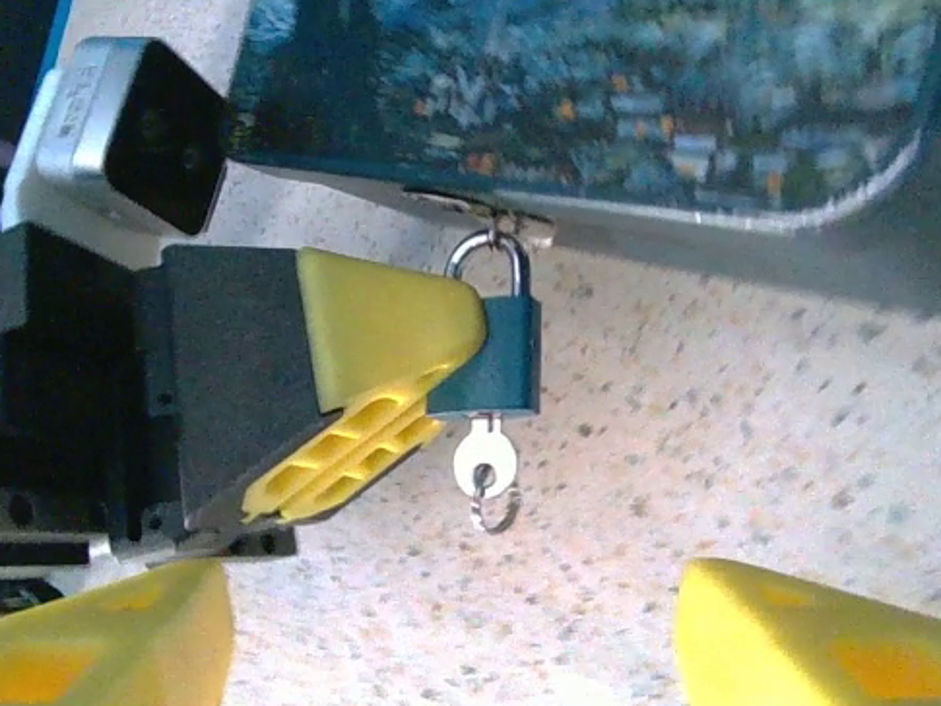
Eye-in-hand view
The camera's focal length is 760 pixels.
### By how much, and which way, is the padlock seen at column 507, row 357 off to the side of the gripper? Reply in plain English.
Compared with the fingertips, the padlock seen at column 507, row 357 sits off to the side by 0.012 m to the right.

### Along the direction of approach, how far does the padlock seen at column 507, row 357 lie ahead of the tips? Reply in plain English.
In the gripper's forward direction, the gap from the tips to the padlock seen at column 507, row 357 measures 0.072 m.

